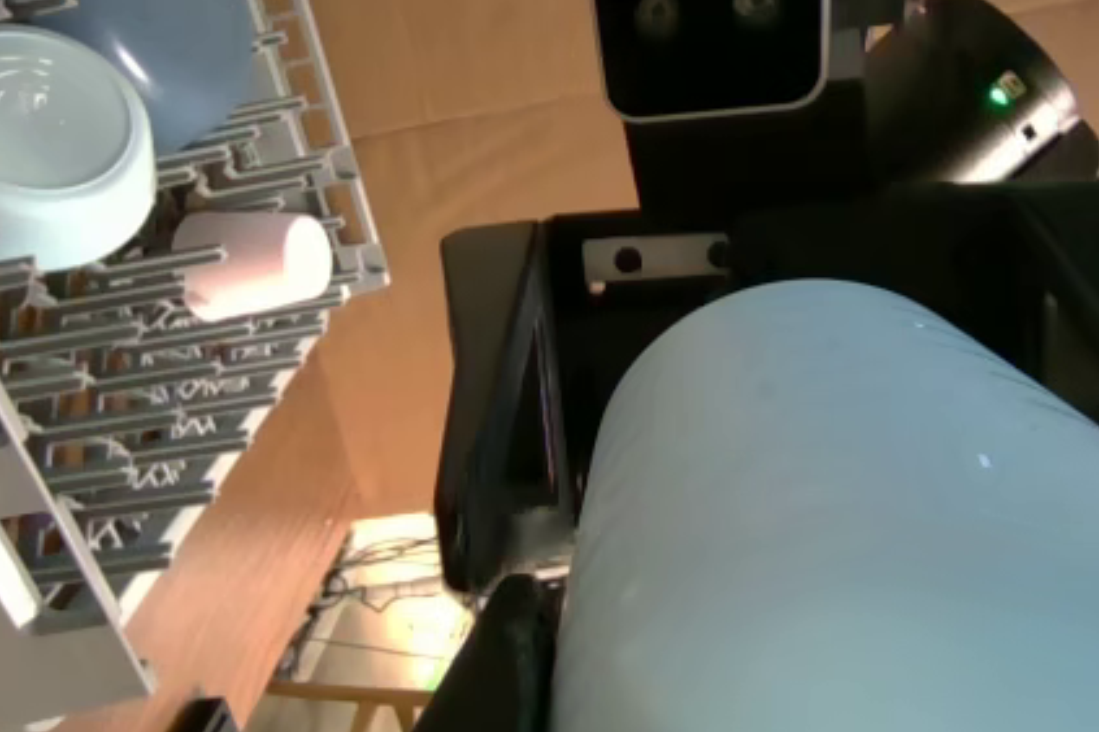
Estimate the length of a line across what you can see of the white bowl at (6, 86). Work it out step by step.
Real size ≈ 10.7 cm
Edges: (16, 27), (16, 255)
Size in pixels = 255 − 27 = 228 px
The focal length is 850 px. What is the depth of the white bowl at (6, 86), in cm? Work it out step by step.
Distance from the camera = focal length × real size ÷ size in pixels = 850 × 10.7 ÷ 228 = 39.9 cm
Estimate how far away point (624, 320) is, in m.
0.185
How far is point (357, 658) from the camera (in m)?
2.626
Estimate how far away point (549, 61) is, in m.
0.760
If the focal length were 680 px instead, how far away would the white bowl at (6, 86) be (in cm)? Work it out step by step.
Distance from the camera = focal length × real size ÷ size in pixels = 680 × 10.7 ÷ 228 = 31.9 cm
